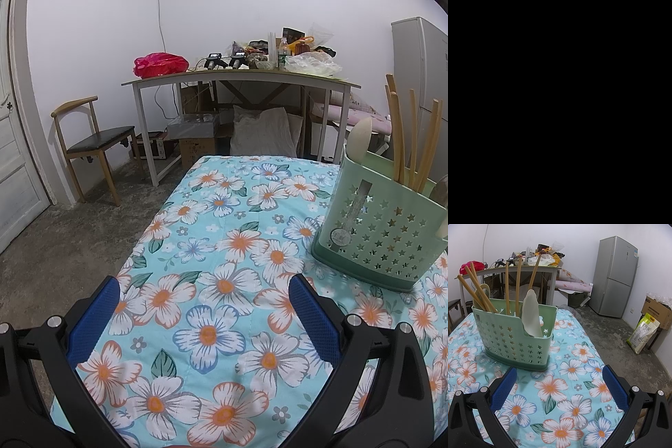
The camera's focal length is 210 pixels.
The distance from the camera to the spot at (224, 92) exceeds that to the spot at (314, 65) by 1046 millimetres.
Out of the tablecloth seen at (221, 276) and the spot at (94, 60), the one further from the camera is the spot at (94, 60).
For the spot at (319, 186) versus the spot at (100, 98), the deeper object is the spot at (100, 98).
The scene depth at the spot at (184, 297) is 208 millimetres.
The camera is separated from the spot at (364, 218) by 191 millimetres.
